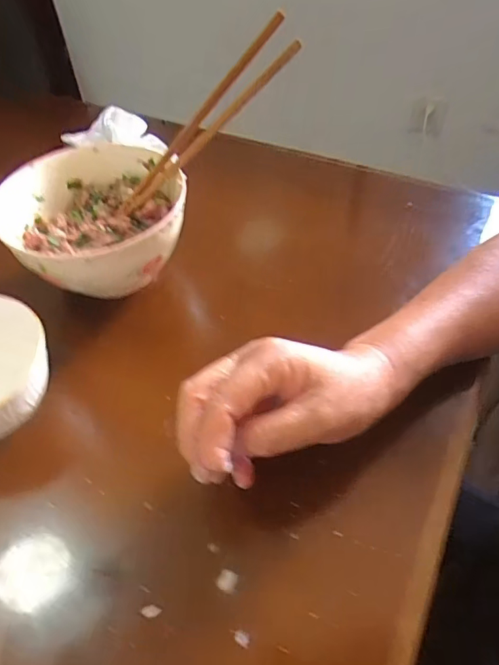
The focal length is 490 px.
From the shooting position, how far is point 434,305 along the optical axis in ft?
1.12

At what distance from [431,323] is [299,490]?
0.15 meters

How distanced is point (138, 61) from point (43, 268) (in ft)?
2.04

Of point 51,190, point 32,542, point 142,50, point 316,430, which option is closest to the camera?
point 316,430

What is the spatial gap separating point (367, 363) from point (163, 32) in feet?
2.03

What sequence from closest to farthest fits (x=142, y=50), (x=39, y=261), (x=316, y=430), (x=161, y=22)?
(x=316, y=430)
(x=39, y=261)
(x=161, y=22)
(x=142, y=50)

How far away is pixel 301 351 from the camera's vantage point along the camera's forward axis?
10.78 inches

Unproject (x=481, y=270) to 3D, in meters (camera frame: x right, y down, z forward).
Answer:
(0.167, -0.044, 0.350)

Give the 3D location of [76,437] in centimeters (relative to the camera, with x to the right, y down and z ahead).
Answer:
(-13.9, 8.5, 39.1)

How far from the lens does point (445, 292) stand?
0.35 metres

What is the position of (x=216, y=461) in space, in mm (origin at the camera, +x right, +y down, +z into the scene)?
(-17, 67, 249)

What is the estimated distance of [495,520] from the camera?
0.34 meters

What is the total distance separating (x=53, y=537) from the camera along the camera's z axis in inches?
12.64

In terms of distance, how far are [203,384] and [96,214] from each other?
0.735ft

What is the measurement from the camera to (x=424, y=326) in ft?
1.07

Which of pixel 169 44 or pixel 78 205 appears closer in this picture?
pixel 78 205

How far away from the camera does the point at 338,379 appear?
0.27 metres

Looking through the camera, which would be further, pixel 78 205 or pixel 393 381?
pixel 78 205

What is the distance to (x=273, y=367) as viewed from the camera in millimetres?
258

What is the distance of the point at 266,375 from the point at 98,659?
0.20 m

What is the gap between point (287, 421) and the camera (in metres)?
0.26

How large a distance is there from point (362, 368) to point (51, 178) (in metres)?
0.32
